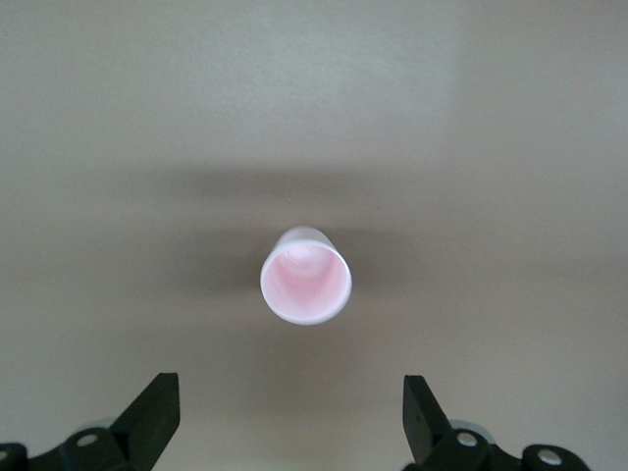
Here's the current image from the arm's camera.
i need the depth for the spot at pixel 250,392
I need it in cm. ~44.5 cm
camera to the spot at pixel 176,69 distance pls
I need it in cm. ~34.1 cm
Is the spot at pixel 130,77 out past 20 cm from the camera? Yes
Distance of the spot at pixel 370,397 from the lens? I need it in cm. ~45.8 cm
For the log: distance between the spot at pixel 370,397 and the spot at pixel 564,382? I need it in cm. ~24.5 cm
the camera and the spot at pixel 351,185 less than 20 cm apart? No
